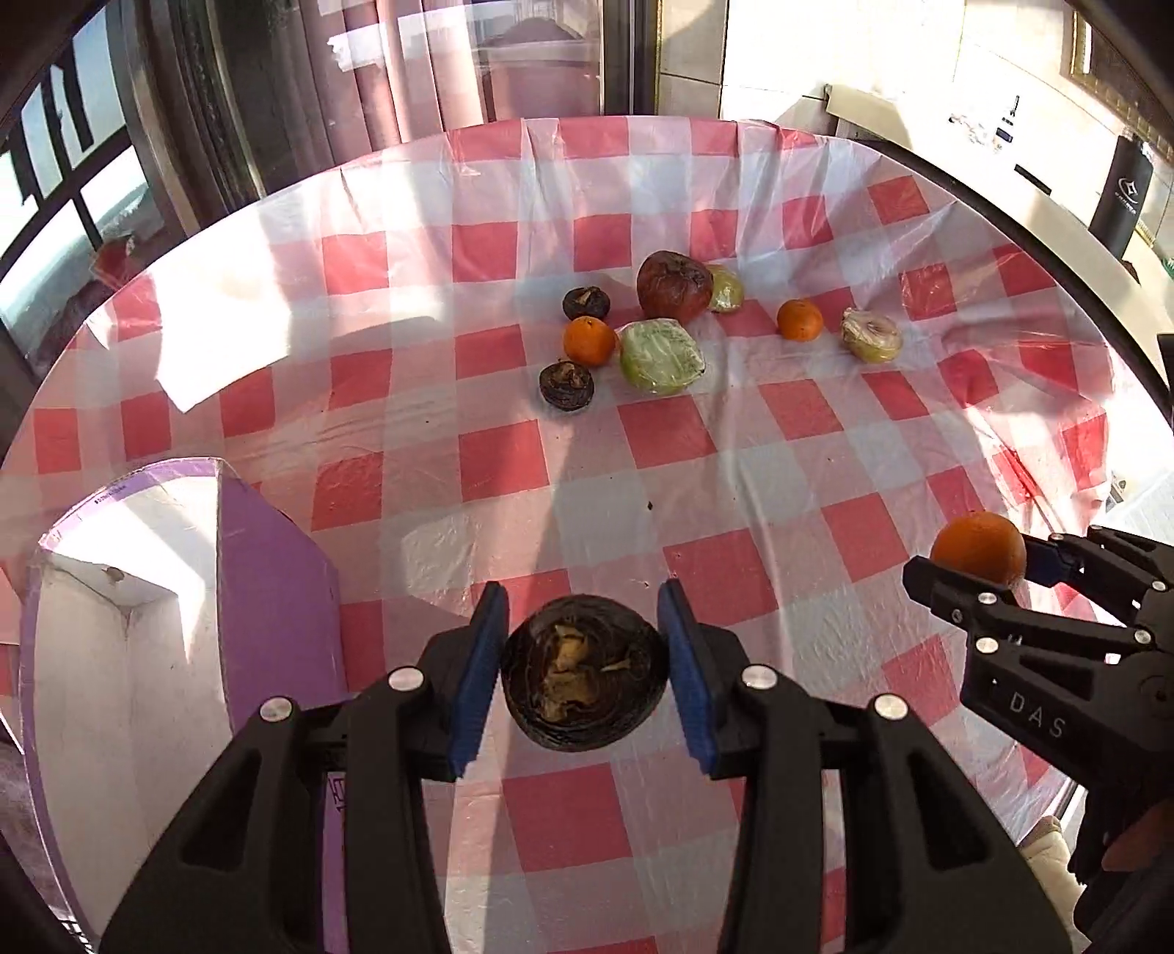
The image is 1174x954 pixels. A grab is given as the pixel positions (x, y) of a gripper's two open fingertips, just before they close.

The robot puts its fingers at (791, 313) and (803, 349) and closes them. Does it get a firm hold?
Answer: Yes

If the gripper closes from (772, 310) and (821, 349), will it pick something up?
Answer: Yes

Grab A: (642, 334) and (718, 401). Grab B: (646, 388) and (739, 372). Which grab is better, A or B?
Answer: A

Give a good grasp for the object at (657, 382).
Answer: [[604, 380], [708, 363]]

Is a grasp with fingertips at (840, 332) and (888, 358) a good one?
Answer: No

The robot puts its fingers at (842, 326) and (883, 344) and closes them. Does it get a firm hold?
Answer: No

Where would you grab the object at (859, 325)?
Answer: [[827, 323], [900, 369]]

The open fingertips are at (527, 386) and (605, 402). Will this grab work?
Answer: Yes

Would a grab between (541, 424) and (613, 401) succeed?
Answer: No

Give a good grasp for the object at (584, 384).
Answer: [[528, 384], [605, 401]]

